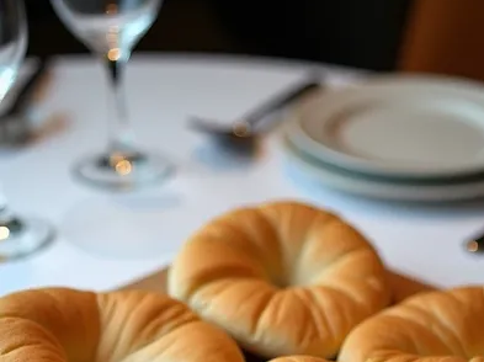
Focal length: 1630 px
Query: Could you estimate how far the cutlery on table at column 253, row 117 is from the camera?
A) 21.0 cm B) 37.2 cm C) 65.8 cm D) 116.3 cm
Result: D
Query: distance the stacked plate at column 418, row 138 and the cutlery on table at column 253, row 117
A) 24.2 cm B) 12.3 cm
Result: B
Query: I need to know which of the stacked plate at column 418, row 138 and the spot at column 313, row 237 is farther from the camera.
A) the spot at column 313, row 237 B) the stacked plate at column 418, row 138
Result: B
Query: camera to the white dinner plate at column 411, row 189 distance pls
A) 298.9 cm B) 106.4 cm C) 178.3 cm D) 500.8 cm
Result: B
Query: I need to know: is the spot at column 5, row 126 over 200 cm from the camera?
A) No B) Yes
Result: A
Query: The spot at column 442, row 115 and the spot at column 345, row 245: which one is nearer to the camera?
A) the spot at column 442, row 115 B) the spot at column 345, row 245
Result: B
